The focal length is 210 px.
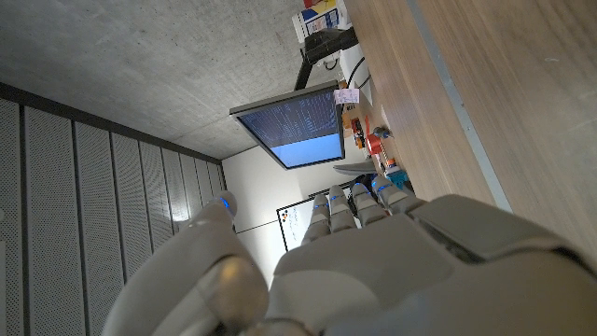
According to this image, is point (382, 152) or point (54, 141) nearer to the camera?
point (382, 152)

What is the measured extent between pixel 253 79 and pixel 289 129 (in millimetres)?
875

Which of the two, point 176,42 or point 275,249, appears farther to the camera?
point 275,249

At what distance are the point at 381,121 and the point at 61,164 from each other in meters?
1.73

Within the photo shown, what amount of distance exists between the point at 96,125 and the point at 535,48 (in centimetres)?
203.0

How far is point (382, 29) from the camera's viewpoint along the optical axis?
0.38 meters

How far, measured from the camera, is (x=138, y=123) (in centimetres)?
161.7

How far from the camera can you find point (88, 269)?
3.805ft

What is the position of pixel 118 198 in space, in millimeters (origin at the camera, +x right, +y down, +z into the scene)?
(-1245, 125, 1418)

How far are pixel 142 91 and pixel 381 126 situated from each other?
148.9 centimetres

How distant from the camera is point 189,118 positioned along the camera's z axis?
1.72 meters

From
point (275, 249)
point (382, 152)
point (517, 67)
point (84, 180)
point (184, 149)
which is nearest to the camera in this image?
point (517, 67)

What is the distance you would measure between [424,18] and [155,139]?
214.5cm

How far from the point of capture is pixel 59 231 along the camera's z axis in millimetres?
1097

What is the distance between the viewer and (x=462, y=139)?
0.25m

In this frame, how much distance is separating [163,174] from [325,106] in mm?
1698

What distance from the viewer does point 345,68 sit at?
3.949ft

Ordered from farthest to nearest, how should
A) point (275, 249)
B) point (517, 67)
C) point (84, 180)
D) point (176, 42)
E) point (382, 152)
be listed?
point (275, 249) > point (84, 180) > point (176, 42) > point (382, 152) > point (517, 67)

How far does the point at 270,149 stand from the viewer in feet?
3.34

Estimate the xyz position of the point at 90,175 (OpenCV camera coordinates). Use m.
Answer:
(-1.321, -0.020, 1.309)

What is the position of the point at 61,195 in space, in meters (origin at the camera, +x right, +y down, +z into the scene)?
(-1.321, 0.087, 1.146)

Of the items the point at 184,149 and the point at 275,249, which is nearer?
the point at 184,149

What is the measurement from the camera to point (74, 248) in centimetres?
113.2
